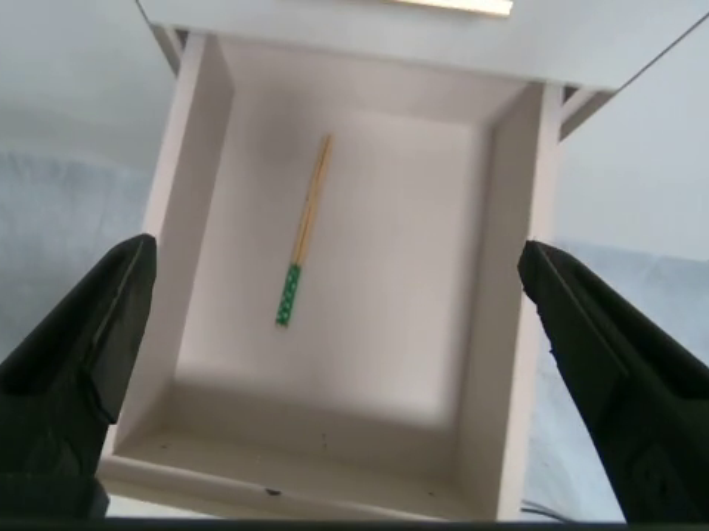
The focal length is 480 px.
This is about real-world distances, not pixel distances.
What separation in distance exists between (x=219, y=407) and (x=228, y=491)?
0.142m

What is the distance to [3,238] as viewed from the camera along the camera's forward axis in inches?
35.38

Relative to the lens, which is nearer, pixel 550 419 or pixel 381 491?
pixel 381 491

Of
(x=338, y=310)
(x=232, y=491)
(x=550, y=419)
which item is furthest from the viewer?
(x=550, y=419)

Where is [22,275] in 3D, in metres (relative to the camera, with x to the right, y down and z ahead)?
(-0.653, 0.019, 0.887)

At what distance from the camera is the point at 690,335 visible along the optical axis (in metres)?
0.953

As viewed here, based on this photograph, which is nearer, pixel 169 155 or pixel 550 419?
pixel 169 155

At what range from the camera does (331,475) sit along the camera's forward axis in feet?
1.580

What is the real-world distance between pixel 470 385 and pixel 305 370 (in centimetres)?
18.2

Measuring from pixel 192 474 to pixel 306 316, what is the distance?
21.4 cm

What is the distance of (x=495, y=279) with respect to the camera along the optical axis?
1.658 feet

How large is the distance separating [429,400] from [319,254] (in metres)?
0.208

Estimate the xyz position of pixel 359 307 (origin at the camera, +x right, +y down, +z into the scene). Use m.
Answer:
(0.005, 0.050, 0.569)

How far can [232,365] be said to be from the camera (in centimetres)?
54.4

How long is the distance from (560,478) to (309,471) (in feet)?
2.122

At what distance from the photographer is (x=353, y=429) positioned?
0.546 meters

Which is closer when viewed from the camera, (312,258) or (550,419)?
(312,258)

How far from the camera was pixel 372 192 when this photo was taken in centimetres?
58.0

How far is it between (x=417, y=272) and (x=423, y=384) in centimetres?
12.9

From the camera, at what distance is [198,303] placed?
542 mm

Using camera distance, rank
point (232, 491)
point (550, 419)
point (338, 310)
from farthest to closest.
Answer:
point (550, 419), point (338, 310), point (232, 491)

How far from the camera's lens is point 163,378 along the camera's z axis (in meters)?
0.494

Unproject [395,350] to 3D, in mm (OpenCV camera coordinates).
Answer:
(45, 98, 562)
